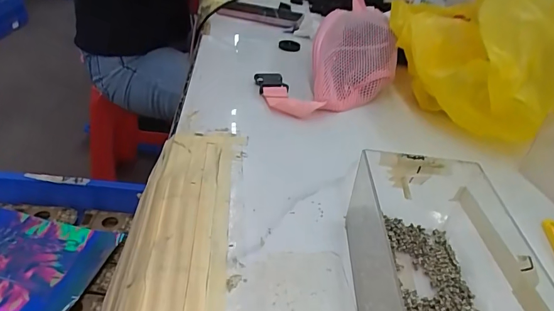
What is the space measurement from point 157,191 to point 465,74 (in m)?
0.350

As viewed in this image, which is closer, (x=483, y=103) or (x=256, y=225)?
(x=256, y=225)

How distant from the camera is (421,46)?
1.624ft

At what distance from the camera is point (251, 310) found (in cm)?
25.5

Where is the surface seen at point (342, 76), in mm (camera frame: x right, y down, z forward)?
(84, -102, 514)

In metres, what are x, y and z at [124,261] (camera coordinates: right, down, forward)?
(-0.106, 0.074, 0.278)

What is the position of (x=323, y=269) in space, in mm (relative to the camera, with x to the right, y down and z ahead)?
(34, 83, 289)

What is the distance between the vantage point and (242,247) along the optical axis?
0.971 feet

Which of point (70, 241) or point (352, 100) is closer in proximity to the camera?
point (352, 100)

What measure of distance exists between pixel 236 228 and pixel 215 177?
0.207 feet

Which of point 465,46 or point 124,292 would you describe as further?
point 465,46

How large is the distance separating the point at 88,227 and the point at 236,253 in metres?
0.442

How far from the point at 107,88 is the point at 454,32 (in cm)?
78.1

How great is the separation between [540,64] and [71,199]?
2.282 feet

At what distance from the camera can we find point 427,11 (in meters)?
0.575

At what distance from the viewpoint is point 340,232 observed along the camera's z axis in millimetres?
321

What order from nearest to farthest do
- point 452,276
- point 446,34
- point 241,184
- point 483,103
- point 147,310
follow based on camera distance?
1. point 147,310
2. point 452,276
3. point 241,184
4. point 483,103
5. point 446,34

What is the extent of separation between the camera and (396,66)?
550 mm

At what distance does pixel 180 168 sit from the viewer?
35.7cm

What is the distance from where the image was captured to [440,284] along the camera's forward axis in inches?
11.17

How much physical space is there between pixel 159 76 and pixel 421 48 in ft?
2.031

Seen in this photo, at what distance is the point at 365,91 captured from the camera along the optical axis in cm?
51.2

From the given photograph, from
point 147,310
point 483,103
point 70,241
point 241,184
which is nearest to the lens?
point 147,310
